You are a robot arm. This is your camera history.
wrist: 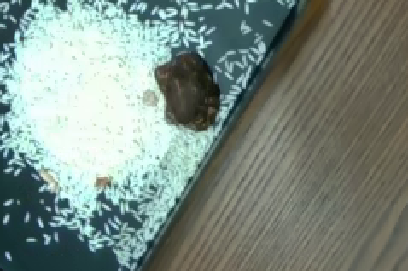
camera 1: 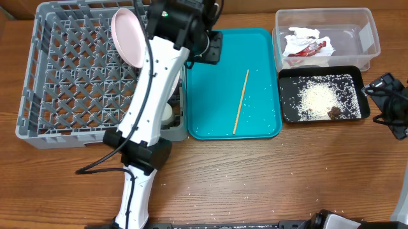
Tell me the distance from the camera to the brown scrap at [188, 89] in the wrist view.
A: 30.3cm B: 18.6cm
A
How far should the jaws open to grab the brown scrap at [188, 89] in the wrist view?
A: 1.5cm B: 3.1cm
B
